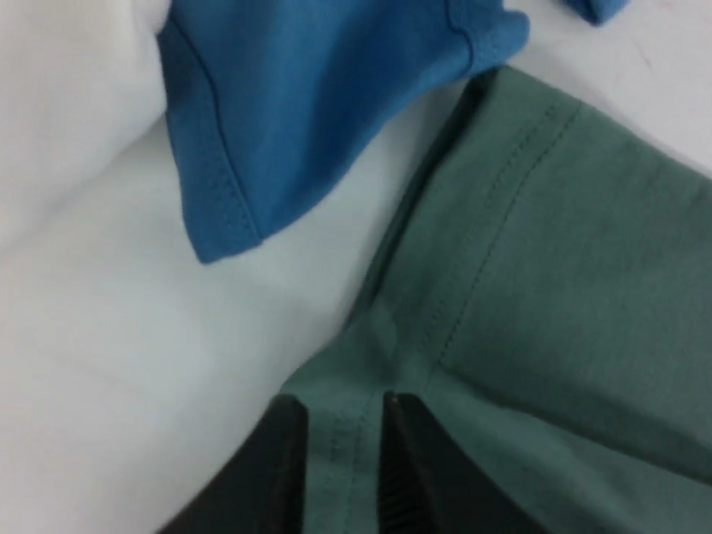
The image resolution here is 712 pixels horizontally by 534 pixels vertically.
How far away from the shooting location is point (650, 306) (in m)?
0.171

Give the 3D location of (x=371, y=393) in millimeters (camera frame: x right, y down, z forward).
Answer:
(4, 31, 166)

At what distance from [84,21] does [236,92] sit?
30mm

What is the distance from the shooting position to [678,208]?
0.168 meters

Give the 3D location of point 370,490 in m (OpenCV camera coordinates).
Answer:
(0.004, 0.056, 0.167)

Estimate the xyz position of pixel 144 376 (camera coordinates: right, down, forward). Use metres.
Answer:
(-0.053, 0.028, 0.167)

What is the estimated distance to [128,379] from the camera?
0.167 m

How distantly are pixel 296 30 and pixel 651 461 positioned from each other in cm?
13.6

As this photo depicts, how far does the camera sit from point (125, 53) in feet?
0.387

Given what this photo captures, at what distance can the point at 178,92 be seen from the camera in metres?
0.137

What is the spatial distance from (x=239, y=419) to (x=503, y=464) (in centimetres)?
6.8

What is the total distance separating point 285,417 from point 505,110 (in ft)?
0.315

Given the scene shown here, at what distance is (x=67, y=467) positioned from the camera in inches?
6.65

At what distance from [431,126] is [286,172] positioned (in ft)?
0.142

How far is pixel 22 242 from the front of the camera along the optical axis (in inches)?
6.37

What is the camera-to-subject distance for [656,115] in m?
0.167

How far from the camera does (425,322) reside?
16.5 centimetres

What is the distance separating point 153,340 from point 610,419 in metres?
0.116
